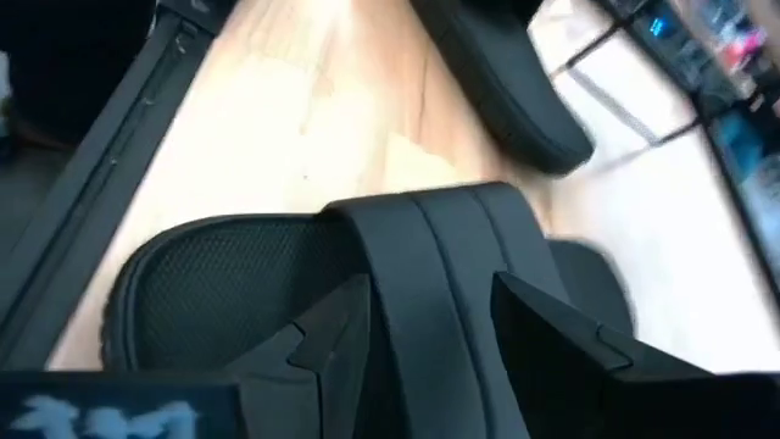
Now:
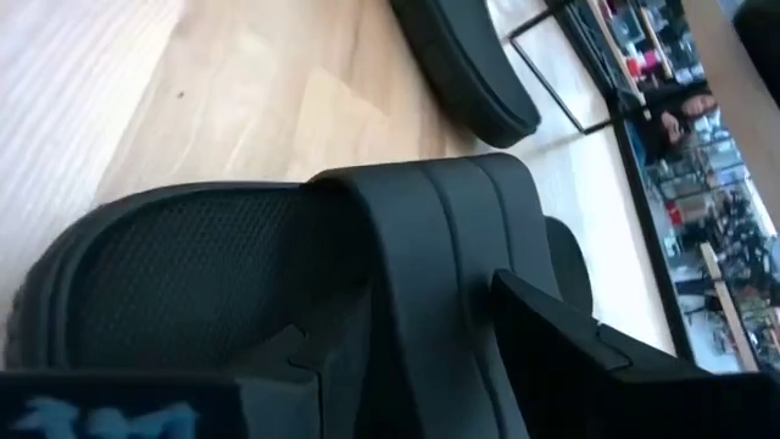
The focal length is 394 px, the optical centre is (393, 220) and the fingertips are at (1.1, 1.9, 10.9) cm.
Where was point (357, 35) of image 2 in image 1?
[424, 103]
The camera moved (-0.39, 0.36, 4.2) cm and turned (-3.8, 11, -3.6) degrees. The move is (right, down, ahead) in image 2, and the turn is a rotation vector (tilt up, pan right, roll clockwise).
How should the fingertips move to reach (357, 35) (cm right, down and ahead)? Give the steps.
Same point in image 1: (424, 103)
Lens distortion: small
With the camera's turn undone = (424, 103) rotated by (3.8, -11, 3.6) degrees = (356, 74)
Parallax in y = 74 - 35 = 39 px
Pixels from centre = 74 - 220 = -146 px
Depth = (focal length × move down - pixels from centre × move ahead) / parallax = (394 × 0.36 - (-146) × 4.2) / 39 = (141.84 - (-613.2)) / 39 = 755.04 / 39 = 19.4 cm
Right of the camera = (x - centre x) × depth / focal length = (357 - 393) × 19.4 / 394 = -1.8 cm
Down from the camera = (y - centre y) × depth / focal length = (35 - 220) × 19.4 / 394 = -9.1 cm
Offset = (right, down, depth) - fingertips = (-1.8, -9.1, 19.4) - (1.1, 1.9, 10.9) = (-2.9, -11.0, 8.5) cm
Between the fingers? no
